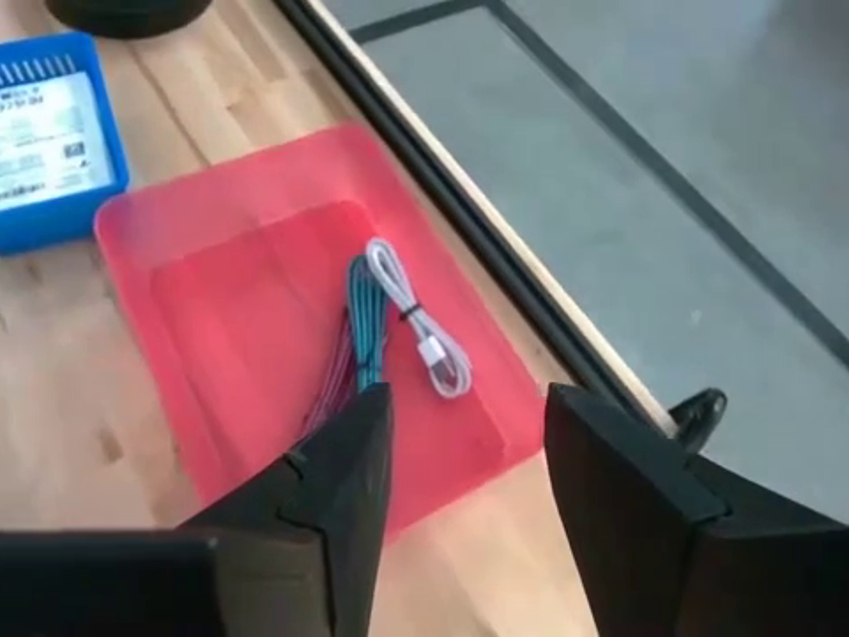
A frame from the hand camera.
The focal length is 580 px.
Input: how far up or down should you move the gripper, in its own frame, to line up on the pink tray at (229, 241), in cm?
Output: 4.1 cm down
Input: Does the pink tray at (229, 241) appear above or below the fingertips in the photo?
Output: above
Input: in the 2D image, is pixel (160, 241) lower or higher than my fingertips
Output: higher
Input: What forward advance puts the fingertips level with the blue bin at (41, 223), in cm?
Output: 27.3 cm
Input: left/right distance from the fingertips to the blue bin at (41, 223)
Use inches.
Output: 10.3 in to the left
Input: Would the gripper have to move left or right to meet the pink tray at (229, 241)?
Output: left
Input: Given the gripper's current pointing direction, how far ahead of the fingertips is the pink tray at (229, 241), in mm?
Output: 317 mm
